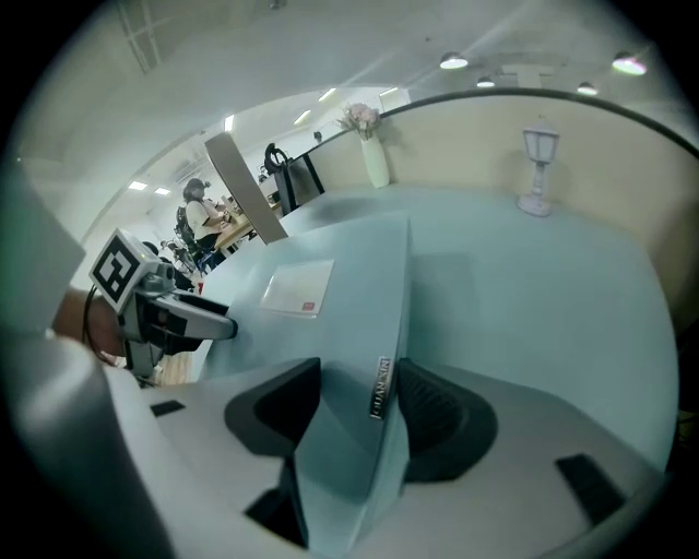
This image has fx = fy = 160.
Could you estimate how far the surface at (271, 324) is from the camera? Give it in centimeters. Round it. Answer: approx. 13cm
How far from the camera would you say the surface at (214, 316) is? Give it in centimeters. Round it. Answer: approx. 14cm
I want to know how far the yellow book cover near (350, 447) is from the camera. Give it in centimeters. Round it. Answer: This photo doesn't show any yellow book cover.
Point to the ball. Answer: I can't tell, because I don't see any ball.
